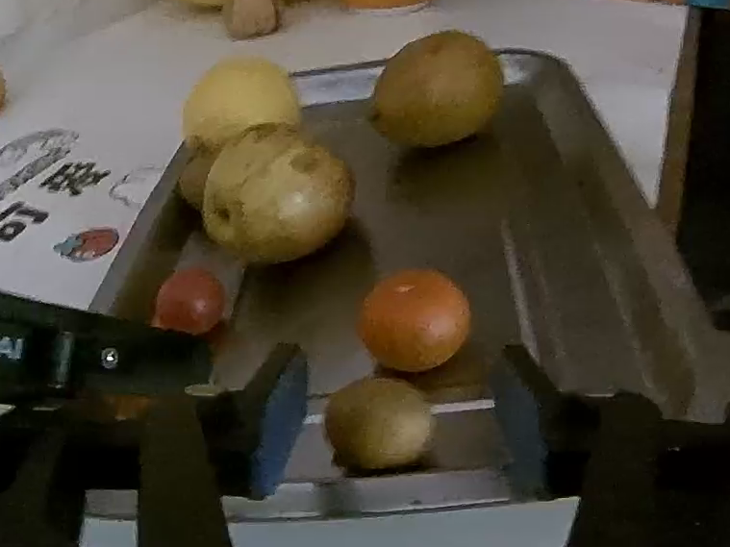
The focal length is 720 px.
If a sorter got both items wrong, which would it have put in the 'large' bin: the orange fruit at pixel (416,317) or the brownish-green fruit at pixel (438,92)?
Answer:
The orange fruit
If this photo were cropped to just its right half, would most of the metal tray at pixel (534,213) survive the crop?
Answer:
Yes
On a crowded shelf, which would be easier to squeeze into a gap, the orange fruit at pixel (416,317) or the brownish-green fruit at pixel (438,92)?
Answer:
The orange fruit
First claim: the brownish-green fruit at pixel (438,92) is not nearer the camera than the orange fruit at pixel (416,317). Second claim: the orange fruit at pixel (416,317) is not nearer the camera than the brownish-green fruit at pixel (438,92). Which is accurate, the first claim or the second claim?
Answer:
The first claim
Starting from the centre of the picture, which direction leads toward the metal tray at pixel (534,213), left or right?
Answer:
Right
